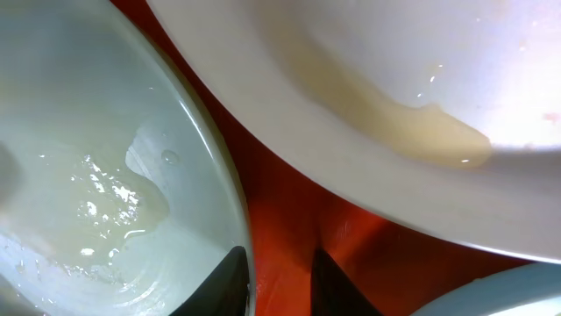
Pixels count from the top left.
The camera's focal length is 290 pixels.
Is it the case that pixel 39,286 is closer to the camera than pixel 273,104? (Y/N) N
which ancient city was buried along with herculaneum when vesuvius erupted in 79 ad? pompeii was buried in that eruption too.
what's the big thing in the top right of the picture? a white plate or dish
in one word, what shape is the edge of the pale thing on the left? curved
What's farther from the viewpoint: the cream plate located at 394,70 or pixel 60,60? pixel 60,60
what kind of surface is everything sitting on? it's all sitting on a reddish surface.
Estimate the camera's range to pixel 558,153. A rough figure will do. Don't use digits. seven centimetres
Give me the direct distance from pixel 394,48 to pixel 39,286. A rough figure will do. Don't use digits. nineteen centimetres
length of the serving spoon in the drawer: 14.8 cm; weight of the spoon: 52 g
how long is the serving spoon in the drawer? the serving spoon in the drawer is 14.8 cm long.
